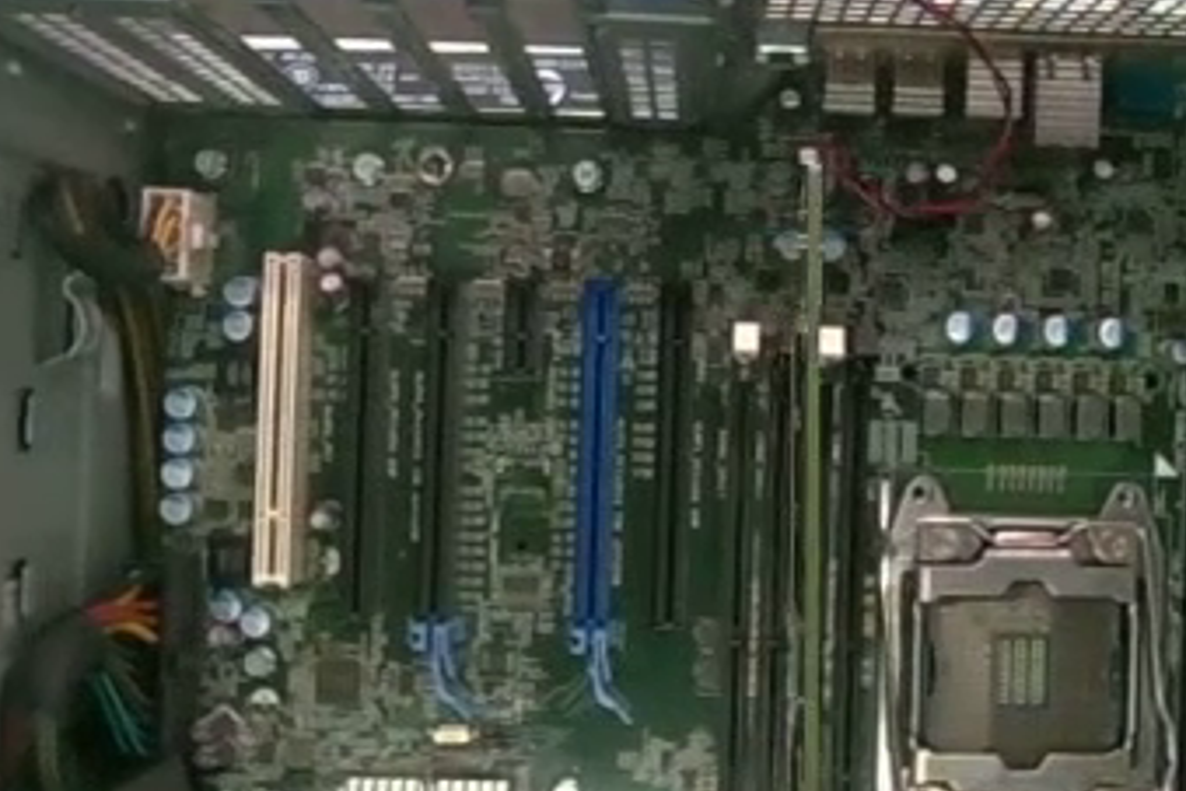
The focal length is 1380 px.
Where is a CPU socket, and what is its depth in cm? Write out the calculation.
Pixel: (1019, 659)
Edges: (879, 668), (1163, 668)
Span in pixels = 1163 - 879 = 284 px
Real span ≈ 7.7 cm
Distance = focal length · real span / span in pixels = 1380 · 7.7 / 284 = 37.4 cm
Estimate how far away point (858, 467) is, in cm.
36.8
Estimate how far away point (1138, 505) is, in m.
0.374
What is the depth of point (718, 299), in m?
0.372
